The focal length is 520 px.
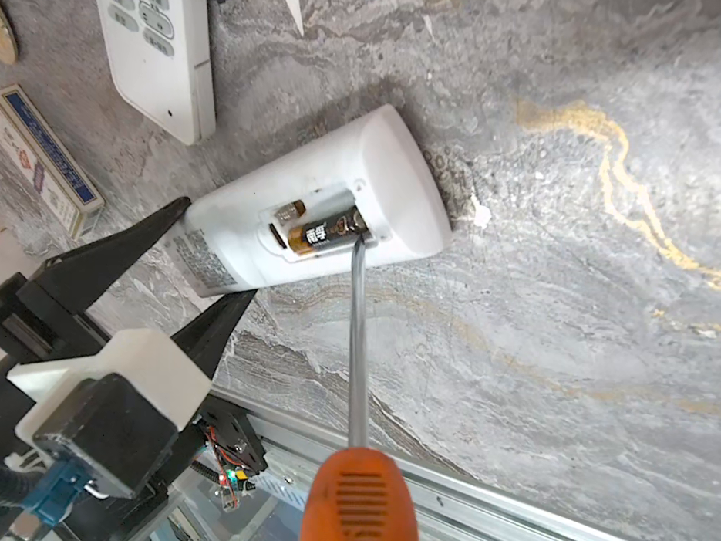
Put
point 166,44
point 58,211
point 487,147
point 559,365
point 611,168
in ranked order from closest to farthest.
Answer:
1. point 611,168
2. point 487,147
3. point 559,365
4. point 166,44
5. point 58,211

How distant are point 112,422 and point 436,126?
13.5 cm

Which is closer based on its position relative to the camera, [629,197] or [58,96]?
[629,197]

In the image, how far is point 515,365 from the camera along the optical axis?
20.3cm

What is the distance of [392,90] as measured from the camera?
0.581ft

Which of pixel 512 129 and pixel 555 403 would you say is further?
pixel 555 403

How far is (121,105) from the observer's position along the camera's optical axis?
11.47 inches

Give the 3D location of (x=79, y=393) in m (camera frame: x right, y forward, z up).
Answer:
(-0.091, 0.164, -0.038)

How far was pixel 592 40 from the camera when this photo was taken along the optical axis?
13.4 centimetres

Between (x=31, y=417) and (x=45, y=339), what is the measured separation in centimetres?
6.1

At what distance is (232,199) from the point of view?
0.233m

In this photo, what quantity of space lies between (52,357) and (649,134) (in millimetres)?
230

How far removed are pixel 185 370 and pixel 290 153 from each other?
0.086 meters

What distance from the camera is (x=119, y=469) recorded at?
6.05 inches

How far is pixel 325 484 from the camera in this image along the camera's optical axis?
8.7cm

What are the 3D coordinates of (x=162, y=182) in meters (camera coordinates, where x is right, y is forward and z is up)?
(-0.115, 0.307, 0.046)

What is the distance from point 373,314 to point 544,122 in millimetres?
120

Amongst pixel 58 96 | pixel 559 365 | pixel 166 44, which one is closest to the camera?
pixel 559 365

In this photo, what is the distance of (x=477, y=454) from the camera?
25.0 centimetres

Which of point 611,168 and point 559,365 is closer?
point 611,168

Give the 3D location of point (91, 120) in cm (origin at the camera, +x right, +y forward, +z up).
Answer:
(-16.2, 32.3, 8.3)

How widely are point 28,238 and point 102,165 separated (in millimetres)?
285

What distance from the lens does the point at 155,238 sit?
0.248 m
